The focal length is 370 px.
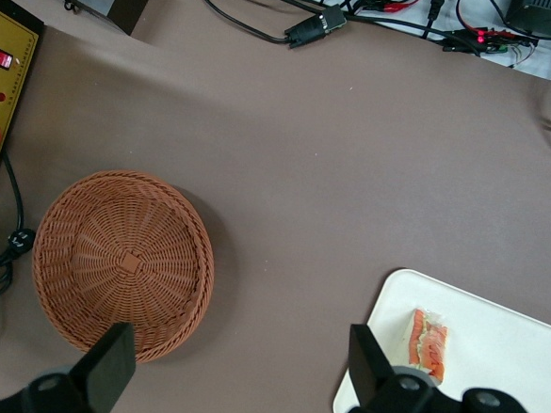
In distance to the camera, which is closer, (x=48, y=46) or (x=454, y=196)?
(x=454, y=196)

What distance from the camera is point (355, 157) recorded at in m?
0.560

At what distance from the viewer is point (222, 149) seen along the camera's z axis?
58.2 cm

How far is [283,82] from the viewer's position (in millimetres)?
571

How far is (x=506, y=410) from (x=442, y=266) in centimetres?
49.8

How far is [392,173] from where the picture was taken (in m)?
0.555

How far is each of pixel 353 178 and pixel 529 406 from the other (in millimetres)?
423

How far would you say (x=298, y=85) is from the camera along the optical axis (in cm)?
56.8

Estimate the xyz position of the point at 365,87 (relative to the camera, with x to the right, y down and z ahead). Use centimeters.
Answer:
(13.8, -18.0, 55.8)

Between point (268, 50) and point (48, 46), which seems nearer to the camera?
point (268, 50)

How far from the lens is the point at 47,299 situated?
0.564m

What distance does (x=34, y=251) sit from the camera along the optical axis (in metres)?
0.561

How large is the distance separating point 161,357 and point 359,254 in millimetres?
364

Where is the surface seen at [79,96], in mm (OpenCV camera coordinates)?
(-327, -184, 606)

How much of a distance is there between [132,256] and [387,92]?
47.3 cm

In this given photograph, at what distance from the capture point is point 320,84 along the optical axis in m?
0.565
